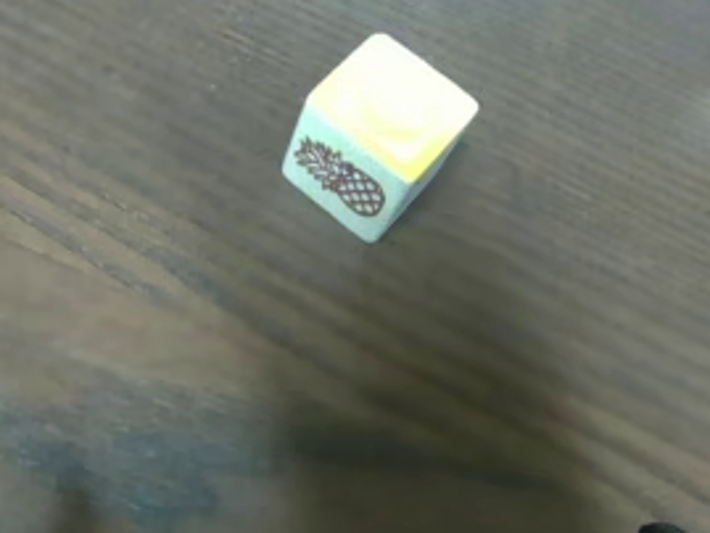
estimated depth of the yellow cube at (384, 133):
185 mm.
which farther the spot at pixel (133, 143) vs the spot at pixel (64, 502):
The spot at pixel (133, 143).
distance from camera to the spot at pixel (162, 470):
172 mm.
the spot at pixel (27, 162) → the yellow cube at (384, 133) length:
83 mm.
farther item, the spot at pixel (275, 193) vs the spot at pixel (526, 51):
The spot at pixel (526, 51).
the spot at pixel (27, 162) z distance from camera:
193 mm.
the spot at pixel (51, 259) depth:
185 mm.
